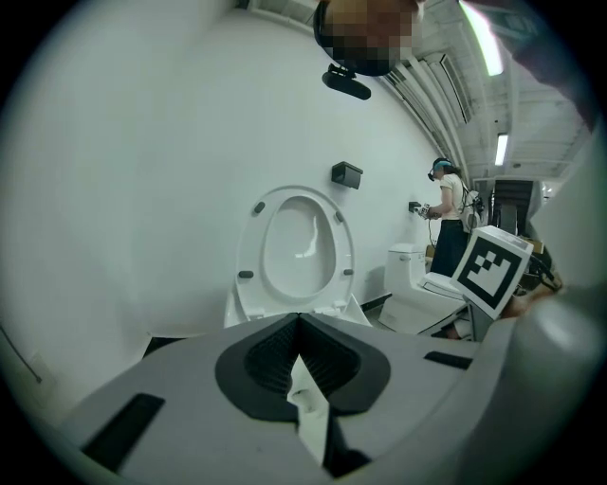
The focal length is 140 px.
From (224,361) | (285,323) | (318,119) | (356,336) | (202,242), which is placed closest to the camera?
(224,361)

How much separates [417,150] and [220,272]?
2528 millimetres

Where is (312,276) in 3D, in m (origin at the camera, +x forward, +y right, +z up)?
(0.425, 0.029, -0.100)

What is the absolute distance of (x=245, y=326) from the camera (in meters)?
0.082

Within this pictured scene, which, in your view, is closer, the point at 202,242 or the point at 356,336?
the point at 356,336

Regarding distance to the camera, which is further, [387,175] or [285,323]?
[387,175]

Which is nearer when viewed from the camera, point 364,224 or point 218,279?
point 218,279

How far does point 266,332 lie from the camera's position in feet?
0.247

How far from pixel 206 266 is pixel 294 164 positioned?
0.677 metres

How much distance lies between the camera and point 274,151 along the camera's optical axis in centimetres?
65.2

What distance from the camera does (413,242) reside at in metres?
1.508

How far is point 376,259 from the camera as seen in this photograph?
1.128 meters

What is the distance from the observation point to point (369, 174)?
3.227 feet

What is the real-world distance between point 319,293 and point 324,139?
879 mm

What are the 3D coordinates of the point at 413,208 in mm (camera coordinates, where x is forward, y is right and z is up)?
(1338, 1221, 381)

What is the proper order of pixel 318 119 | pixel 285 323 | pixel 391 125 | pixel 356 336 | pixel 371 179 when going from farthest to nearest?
pixel 391 125
pixel 371 179
pixel 318 119
pixel 285 323
pixel 356 336

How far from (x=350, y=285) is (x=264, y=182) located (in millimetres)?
595

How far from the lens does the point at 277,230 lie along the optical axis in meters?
0.402

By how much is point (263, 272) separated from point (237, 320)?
14.5 cm

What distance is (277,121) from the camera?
630mm

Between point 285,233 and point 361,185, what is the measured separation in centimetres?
82.1

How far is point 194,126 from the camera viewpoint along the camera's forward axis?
45.6 cm

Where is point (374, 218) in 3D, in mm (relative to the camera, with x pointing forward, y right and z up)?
(1057, 564, 197)
